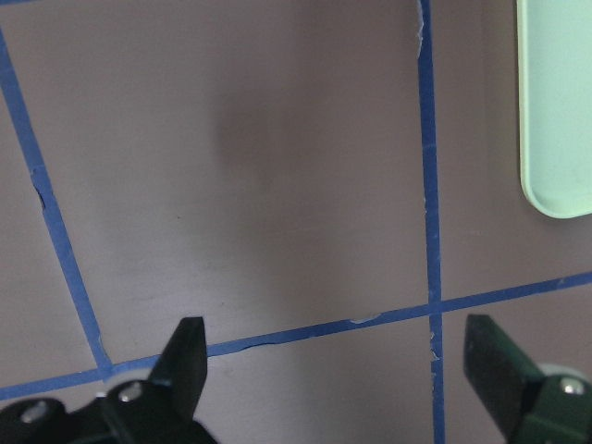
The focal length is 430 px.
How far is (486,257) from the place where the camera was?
1.027 feet

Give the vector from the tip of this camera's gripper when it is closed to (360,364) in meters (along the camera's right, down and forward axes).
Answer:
(0.031, 0.070, 0.167)

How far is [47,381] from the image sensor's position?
0.979 ft

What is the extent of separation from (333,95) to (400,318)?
0.549 feet

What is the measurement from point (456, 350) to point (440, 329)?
0.024 meters

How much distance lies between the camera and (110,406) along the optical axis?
94mm

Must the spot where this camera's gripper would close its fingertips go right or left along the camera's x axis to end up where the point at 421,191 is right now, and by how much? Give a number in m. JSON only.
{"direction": "right", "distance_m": 0.068}

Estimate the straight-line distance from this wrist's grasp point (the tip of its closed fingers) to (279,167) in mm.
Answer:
138

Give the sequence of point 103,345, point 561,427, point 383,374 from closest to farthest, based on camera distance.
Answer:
point 561,427
point 103,345
point 383,374

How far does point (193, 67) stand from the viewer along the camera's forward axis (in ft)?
0.821

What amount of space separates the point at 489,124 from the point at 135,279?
0.254 meters

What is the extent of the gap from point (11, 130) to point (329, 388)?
10.73 inches

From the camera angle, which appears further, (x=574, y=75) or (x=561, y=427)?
(x=574, y=75)

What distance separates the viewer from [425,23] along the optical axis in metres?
0.259

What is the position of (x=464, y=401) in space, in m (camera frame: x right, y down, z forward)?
(0.131, 0.147, 0.351)

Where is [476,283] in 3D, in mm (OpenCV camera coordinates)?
(128, 46, 319)

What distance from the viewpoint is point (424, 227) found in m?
0.299

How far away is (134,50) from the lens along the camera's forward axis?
24.4 cm

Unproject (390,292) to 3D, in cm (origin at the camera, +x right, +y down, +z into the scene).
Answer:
(6.3, 5.2, 31.2)

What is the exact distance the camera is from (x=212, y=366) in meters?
0.311

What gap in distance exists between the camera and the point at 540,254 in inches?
12.53

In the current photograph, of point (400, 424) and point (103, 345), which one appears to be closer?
point (103, 345)

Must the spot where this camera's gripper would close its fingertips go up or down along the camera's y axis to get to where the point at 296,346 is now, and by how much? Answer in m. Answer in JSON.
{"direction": "down", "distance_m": 0.053}

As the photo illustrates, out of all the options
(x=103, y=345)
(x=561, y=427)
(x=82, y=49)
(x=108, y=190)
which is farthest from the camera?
(x=103, y=345)

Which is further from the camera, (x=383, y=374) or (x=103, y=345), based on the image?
(x=383, y=374)

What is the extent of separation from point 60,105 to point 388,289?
240 millimetres

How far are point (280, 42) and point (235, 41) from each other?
0.026m
